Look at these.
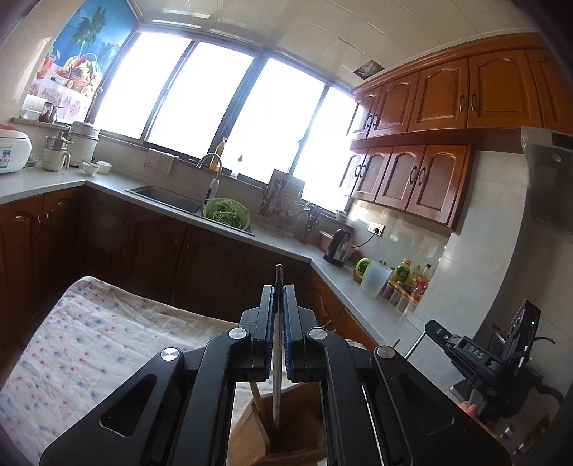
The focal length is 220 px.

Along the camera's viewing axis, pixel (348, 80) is 1.6 metres out.
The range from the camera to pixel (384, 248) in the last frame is 1.4 metres.
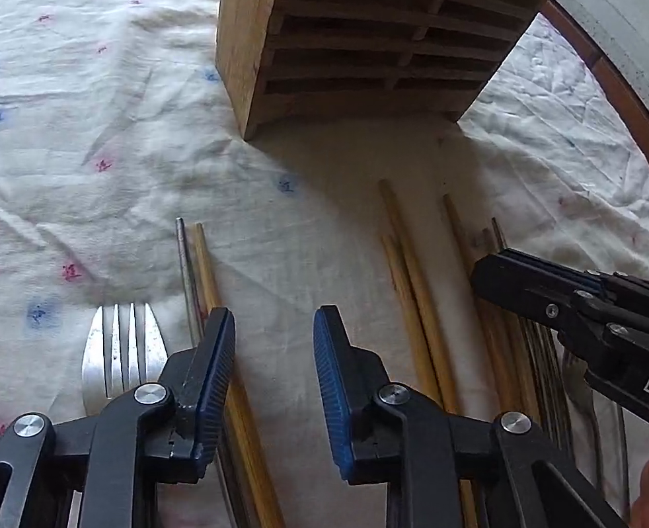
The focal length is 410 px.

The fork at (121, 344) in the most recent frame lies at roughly 0.1 metres from the camera.
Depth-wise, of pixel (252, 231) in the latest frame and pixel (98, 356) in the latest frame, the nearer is pixel (98, 356) in the latest frame.
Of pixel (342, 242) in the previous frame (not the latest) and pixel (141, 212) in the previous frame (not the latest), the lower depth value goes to pixel (141, 212) in the previous frame (not the latest).
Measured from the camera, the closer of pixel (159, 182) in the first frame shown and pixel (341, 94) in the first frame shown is pixel (159, 182) in the first frame shown.
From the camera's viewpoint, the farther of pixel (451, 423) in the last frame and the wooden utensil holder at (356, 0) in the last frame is the wooden utensil holder at (356, 0) in the last frame.
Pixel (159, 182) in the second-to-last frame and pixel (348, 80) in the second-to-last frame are 1.8 metres apart.
